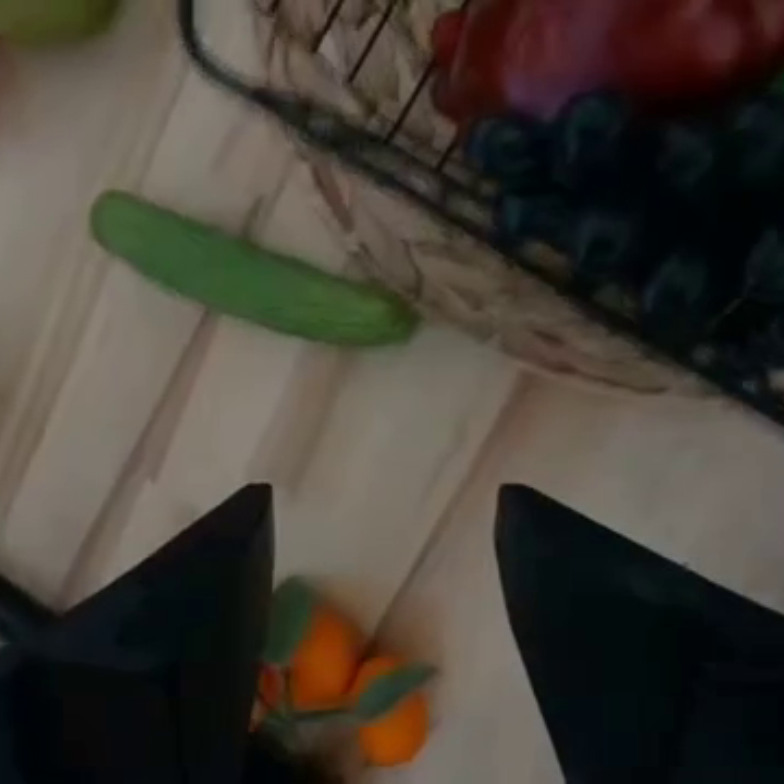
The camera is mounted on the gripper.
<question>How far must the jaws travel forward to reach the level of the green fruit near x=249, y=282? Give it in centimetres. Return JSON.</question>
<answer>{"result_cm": 20.8}</answer>
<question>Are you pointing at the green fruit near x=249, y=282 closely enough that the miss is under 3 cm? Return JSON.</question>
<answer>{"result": false}</answer>
